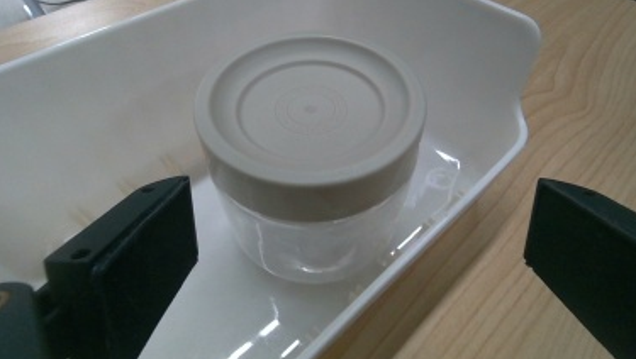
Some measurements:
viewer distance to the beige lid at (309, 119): 12.7 cm
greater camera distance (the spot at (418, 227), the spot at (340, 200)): The spot at (418, 227)
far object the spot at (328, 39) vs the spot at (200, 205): The spot at (200, 205)
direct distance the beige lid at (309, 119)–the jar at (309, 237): 4.1 cm
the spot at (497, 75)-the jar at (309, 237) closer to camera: The jar at (309, 237)
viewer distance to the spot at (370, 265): 18.2 cm
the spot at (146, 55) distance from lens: 16.7 cm
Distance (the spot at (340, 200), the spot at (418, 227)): 10.0 cm
